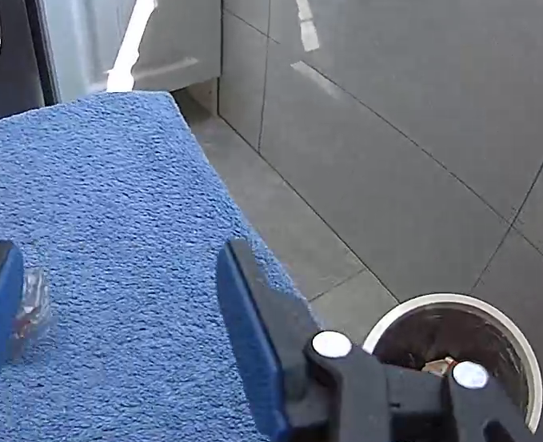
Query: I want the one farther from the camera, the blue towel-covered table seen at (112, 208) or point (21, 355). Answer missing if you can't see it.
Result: the blue towel-covered table seen at (112, 208)
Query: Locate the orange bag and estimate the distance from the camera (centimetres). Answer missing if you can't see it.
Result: missing
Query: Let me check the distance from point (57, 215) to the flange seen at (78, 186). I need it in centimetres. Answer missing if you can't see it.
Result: missing
